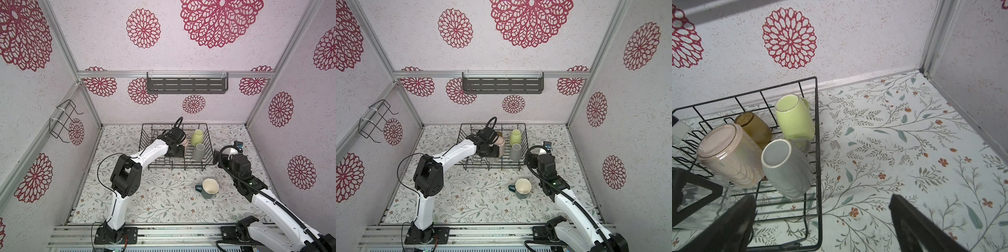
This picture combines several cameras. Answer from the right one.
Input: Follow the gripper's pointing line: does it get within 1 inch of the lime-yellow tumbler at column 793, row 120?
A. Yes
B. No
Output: B
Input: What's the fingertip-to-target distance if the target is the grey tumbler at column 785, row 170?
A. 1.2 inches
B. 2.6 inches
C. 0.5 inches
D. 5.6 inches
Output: D
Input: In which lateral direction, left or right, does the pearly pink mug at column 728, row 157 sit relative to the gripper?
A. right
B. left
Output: B
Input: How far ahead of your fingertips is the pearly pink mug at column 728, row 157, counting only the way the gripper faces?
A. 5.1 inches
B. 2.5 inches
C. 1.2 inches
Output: A
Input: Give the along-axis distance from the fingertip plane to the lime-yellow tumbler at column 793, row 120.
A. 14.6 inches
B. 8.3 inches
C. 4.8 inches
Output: B
